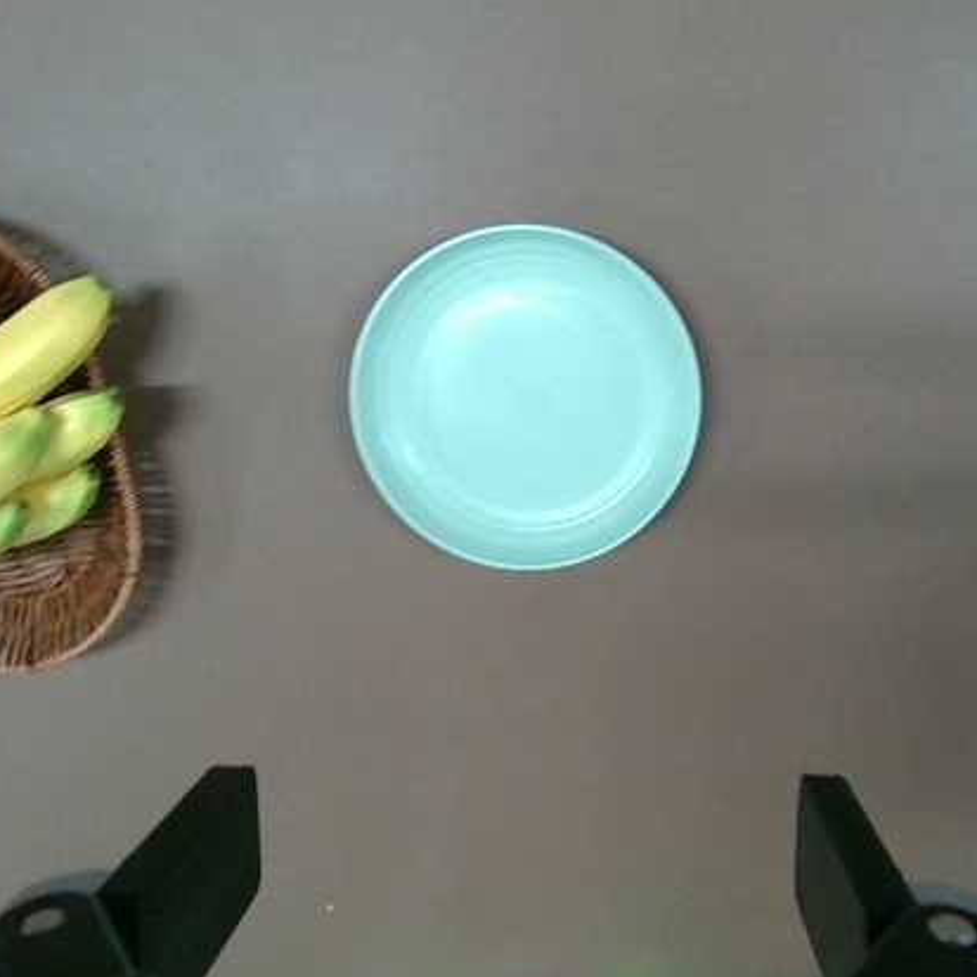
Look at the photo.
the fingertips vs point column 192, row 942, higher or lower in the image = higher
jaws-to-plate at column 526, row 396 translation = left 1 inch, up 3 inches and forward 15 inches
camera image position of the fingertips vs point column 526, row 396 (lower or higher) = lower
